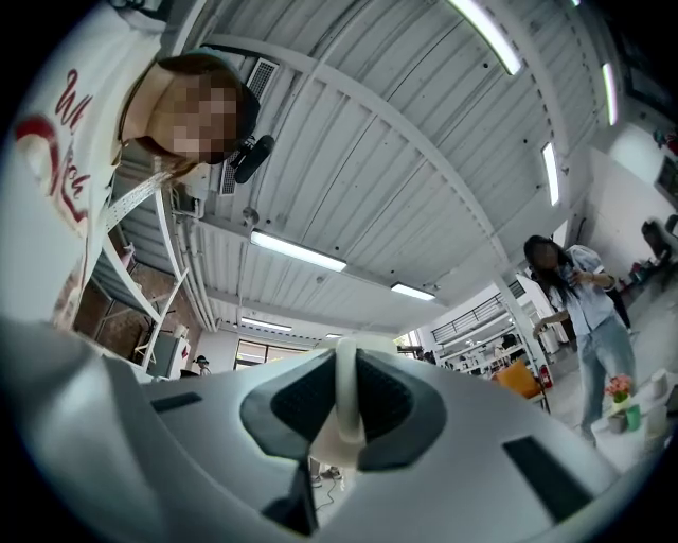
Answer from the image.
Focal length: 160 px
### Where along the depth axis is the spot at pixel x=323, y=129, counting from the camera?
125 cm

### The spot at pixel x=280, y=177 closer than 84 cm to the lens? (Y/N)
N

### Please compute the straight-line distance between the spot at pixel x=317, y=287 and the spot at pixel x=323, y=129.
257 cm

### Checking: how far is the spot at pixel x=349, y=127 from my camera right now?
125 cm

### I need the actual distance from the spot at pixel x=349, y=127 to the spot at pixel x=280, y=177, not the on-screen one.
90 cm

